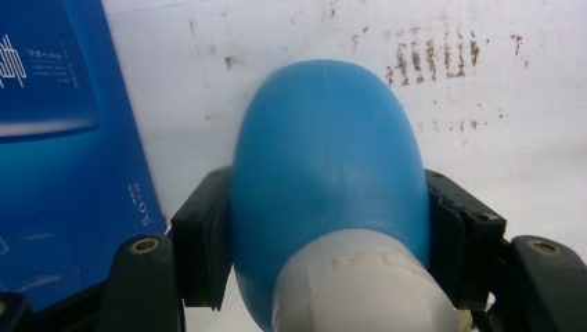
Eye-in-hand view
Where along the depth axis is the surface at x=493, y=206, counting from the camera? approximately 264mm
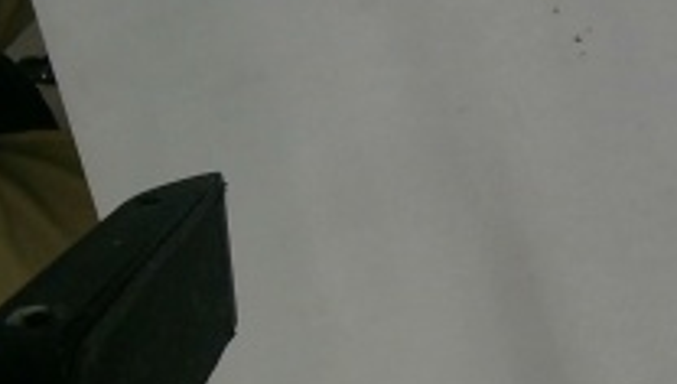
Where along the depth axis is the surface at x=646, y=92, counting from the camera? approximately 244mm
